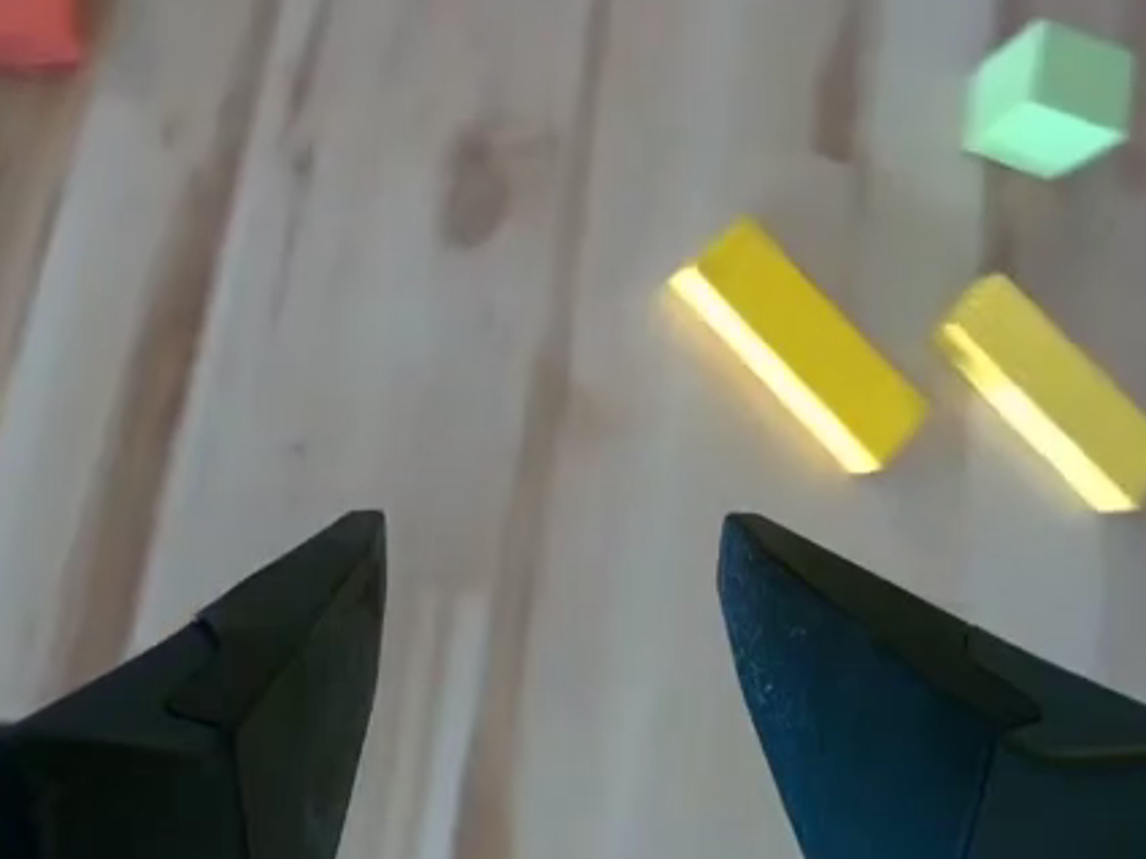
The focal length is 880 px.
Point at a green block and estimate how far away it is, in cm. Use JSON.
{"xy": [1055, 85], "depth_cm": 25.0}
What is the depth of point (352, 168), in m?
0.248
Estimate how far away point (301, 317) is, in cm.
23.8
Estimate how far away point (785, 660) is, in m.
0.090
